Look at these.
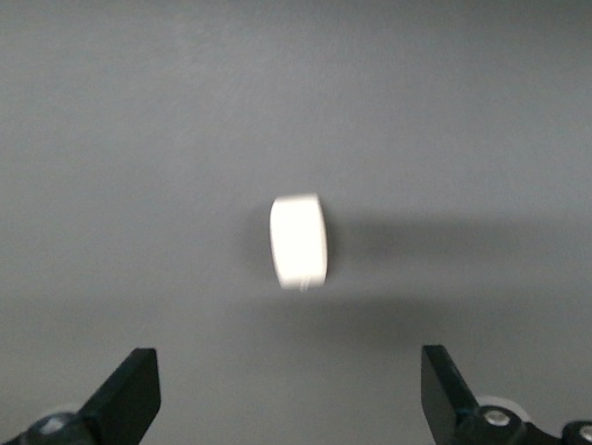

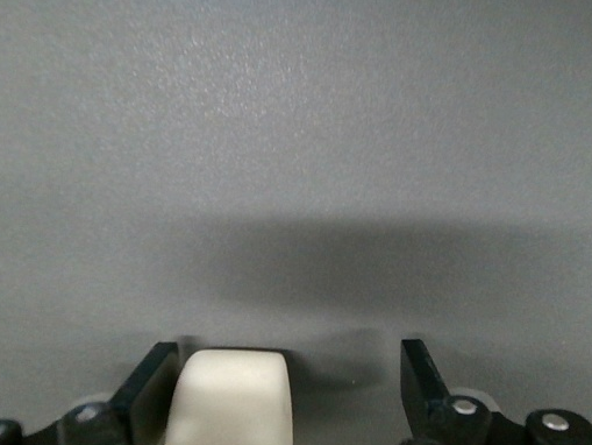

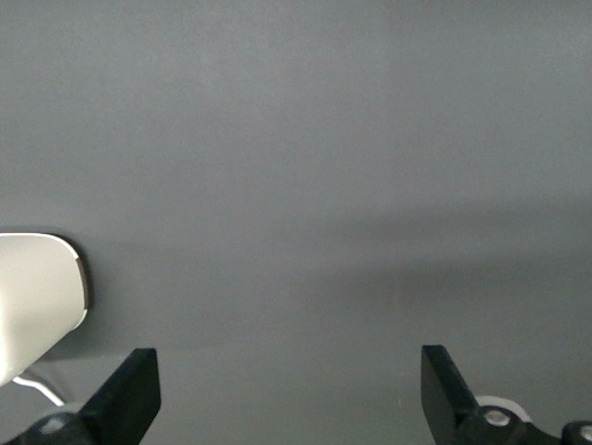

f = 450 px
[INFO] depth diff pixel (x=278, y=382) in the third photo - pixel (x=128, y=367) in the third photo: 19 inches
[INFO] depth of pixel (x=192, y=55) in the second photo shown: 6 inches
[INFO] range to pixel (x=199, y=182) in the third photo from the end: 14 inches
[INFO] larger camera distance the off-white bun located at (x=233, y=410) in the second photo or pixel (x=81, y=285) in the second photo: pixel (x=81, y=285) in the second photo
